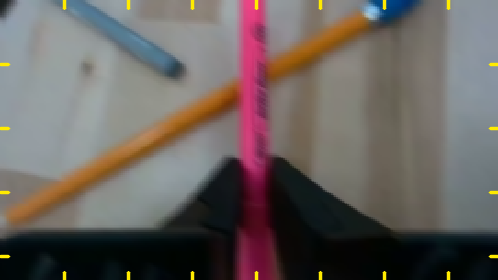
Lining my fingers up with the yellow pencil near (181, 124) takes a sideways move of 1.1 inches left.
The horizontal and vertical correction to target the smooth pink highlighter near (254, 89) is 0.1 inches left and 1.3 inches up.
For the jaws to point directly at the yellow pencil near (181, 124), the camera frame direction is up.
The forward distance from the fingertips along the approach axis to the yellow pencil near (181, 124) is 0.2 inches.
